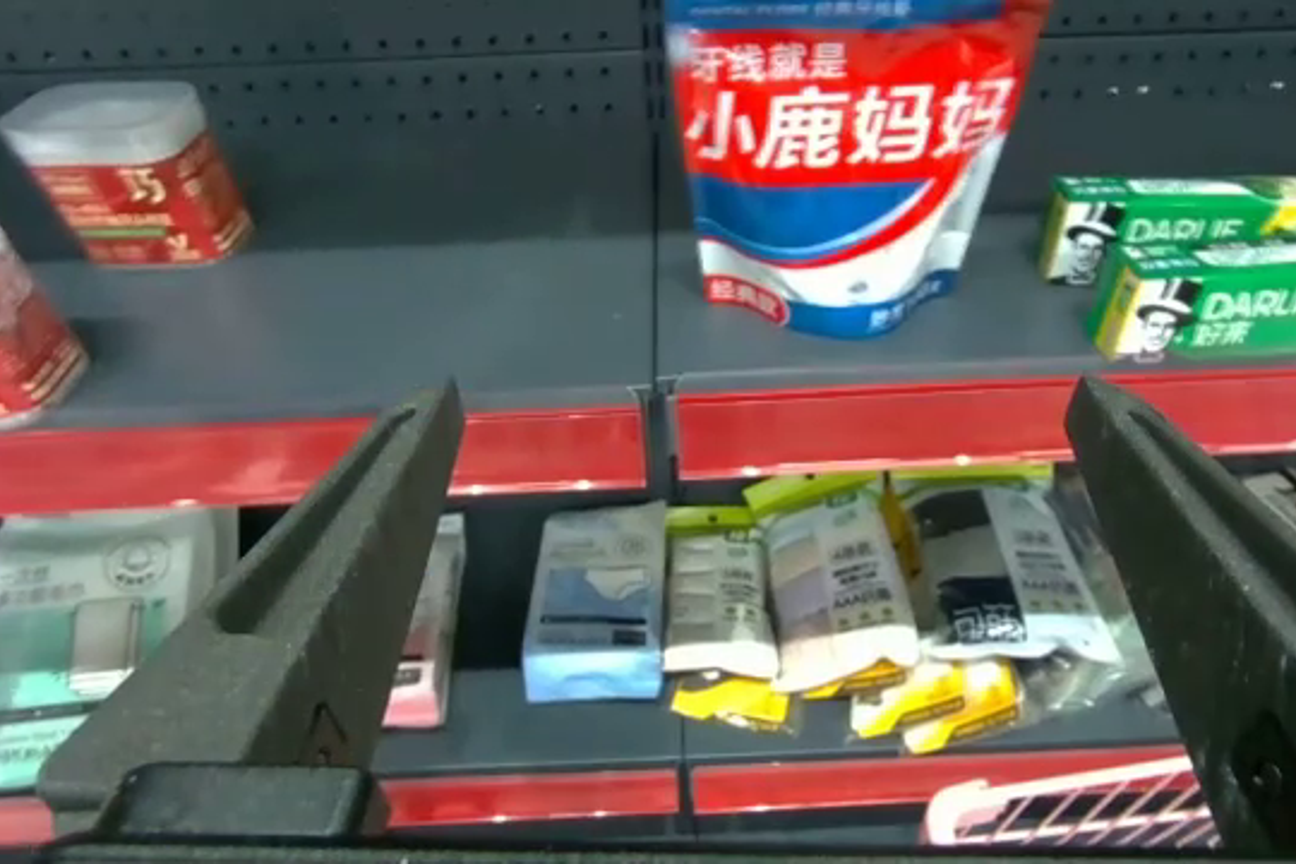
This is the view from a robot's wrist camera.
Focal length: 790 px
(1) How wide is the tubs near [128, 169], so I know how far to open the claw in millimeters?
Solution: 89 millimeters.
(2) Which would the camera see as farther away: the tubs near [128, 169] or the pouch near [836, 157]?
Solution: The tubs.
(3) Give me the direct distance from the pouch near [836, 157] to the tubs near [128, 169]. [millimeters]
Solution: 363 millimeters.
